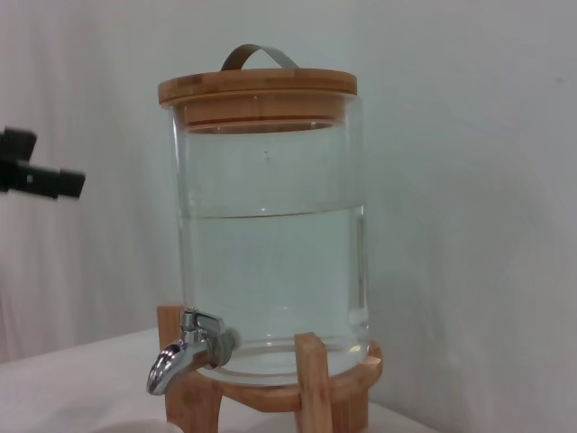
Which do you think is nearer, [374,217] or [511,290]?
[511,290]

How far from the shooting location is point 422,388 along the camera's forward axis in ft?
1.844

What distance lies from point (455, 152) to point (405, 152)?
5.7cm

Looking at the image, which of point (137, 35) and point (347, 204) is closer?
point (347, 204)

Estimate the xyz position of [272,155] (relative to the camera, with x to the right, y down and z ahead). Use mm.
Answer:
(-16, -45, 384)

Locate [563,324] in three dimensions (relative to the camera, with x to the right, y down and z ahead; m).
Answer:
(0.212, 0.083, 0.437)

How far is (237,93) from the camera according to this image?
36.5cm

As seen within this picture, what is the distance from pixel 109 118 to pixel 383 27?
2.142ft

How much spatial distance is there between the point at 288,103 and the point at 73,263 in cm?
104.8

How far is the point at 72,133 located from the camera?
1.169 meters

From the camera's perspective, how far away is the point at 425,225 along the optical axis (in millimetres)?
528

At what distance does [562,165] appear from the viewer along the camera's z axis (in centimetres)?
42.1

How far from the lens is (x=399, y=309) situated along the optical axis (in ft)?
1.871

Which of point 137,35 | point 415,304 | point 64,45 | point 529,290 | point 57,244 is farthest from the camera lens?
point 57,244

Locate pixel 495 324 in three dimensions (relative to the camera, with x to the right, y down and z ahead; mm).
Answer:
(177, 92, 485)

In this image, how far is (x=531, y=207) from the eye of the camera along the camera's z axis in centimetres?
44.4

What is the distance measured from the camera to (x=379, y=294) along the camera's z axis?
0.591 m

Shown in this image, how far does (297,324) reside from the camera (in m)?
0.400

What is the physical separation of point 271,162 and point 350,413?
10.93 inches

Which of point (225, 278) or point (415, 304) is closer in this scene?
point (225, 278)

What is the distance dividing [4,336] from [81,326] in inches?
26.08

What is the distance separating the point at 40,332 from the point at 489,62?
4.754 feet

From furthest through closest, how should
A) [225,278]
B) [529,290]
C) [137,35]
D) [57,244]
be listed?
1. [57,244]
2. [137,35]
3. [529,290]
4. [225,278]
